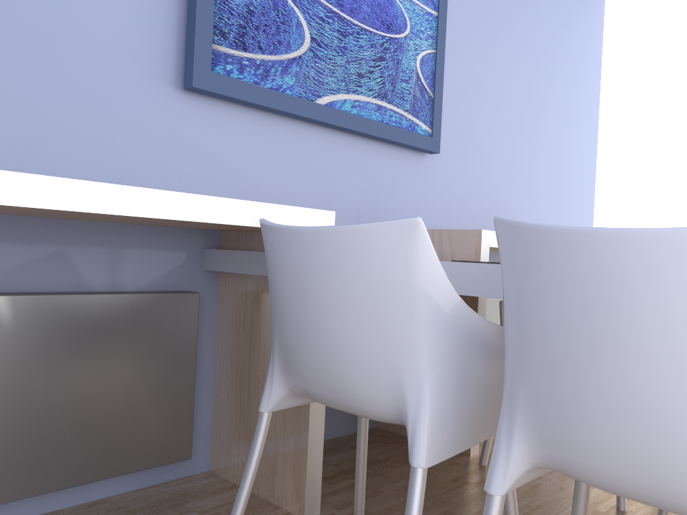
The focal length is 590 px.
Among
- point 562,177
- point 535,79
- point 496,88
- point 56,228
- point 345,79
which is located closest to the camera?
point 56,228

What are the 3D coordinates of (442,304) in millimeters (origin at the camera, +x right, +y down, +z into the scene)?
(174, 82, 1044)

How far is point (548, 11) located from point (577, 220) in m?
1.31

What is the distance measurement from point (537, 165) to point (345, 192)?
162 centimetres

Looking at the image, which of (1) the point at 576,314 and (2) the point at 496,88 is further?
(2) the point at 496,88

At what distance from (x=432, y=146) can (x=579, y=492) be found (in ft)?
5.70

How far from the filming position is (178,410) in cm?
175

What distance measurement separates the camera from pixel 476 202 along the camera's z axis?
301cm

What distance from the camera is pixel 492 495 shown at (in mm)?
914

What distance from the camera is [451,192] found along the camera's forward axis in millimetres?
2851

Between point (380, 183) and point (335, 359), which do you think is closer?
point (335, 359)

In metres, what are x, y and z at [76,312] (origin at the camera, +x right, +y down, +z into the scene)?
(-0.69, 0.14, 1.53)

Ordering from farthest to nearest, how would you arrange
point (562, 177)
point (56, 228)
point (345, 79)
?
1. point (562, 177)
2. point (345, 79)
3. point (56, 228)

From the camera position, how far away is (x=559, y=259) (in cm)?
78

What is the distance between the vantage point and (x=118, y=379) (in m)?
1.62

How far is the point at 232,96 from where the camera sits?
72.9 inches

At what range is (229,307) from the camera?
1.88 metres

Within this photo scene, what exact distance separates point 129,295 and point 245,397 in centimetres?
47

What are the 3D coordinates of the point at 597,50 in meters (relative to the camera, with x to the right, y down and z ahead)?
(1.71, -1.39, 4.01)

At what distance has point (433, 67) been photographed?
8.49 feet

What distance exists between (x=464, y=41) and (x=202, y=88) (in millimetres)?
1587

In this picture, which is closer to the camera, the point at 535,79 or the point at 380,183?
the point at 380,183

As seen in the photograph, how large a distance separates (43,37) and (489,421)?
1419 millimetres
